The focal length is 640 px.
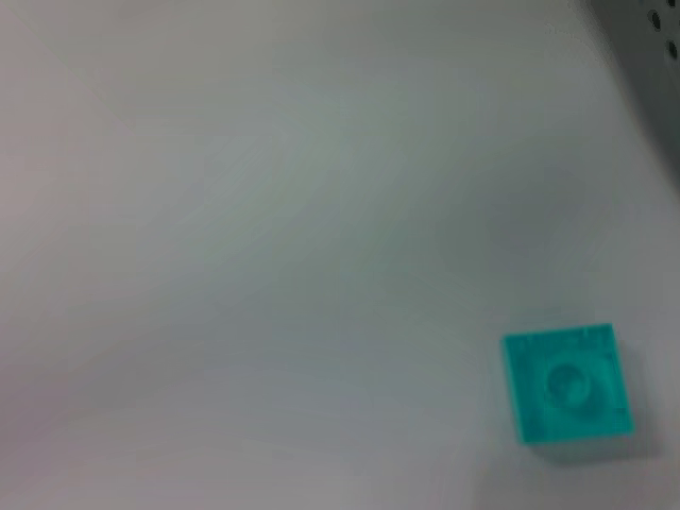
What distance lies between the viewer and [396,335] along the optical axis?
21.3 cm

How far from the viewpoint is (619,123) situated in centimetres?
22.4

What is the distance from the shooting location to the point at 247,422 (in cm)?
21.0

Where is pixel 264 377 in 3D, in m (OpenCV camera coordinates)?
(-0.027, 0.040, 0.213)

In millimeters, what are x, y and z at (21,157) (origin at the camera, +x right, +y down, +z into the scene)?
(-120, -37, 240)

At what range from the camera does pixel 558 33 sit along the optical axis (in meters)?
0.23

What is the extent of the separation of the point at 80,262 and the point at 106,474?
0.07 metres

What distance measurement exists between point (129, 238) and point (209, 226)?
0.095 ft

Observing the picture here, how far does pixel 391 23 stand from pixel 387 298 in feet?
0.34

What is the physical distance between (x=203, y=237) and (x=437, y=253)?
0.268 feet

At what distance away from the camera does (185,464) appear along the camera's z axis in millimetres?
209

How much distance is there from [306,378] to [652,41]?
0.479 feet

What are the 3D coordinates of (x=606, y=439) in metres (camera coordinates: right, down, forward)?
(0.080, 0.056, 0.199)

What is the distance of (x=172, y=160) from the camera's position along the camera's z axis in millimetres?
235

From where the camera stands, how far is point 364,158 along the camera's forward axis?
0.23 m

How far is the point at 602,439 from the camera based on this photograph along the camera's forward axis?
0.20 meters

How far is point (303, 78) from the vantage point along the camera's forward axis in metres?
0.24

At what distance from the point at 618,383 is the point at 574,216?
0.184ft
